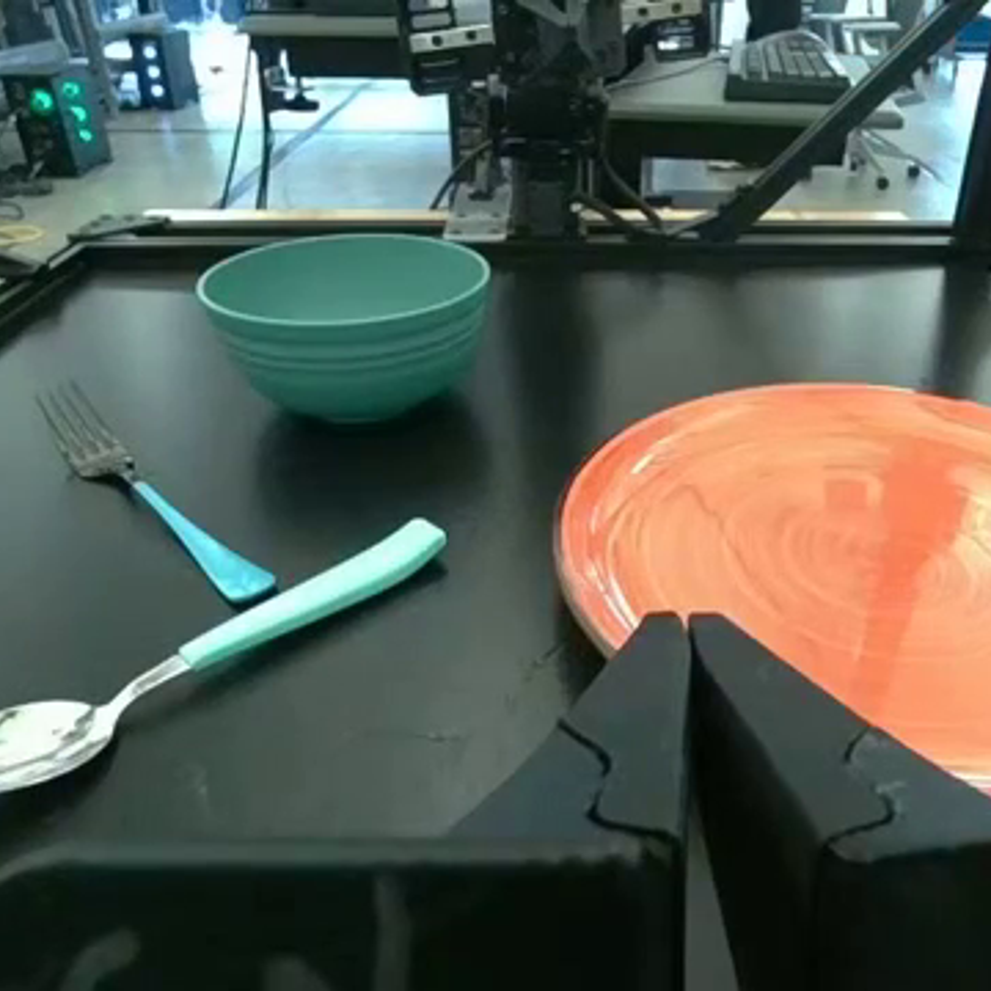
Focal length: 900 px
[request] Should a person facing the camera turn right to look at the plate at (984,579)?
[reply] No.
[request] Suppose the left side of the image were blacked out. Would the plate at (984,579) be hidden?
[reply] No.
